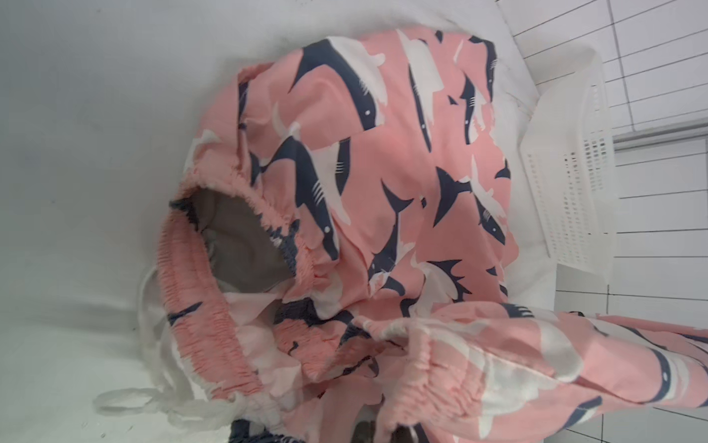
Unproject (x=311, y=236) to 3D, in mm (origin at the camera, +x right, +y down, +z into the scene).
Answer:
(-28, 10, 225)

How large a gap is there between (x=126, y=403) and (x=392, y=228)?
20.6cm

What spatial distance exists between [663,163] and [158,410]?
3.247ft

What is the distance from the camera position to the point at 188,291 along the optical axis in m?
0.178

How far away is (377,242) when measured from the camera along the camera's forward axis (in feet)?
0.887

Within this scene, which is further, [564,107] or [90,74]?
[564,107]

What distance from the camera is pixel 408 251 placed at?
11.72 inches

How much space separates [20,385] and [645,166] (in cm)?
102.7

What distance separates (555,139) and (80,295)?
0.614 m

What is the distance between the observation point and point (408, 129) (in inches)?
11.90

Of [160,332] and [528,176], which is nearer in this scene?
[160,332]

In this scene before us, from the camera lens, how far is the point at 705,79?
0.603m

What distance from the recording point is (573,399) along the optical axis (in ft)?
0.403

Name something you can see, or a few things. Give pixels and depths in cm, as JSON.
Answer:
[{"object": "white drawstring", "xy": [150, 399], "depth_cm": 18.4}]

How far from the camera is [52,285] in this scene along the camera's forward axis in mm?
159

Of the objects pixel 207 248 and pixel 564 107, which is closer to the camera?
pixel 207 248

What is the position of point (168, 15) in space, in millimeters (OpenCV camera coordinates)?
(-104, -108, 201)

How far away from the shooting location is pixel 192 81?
0.208 metres
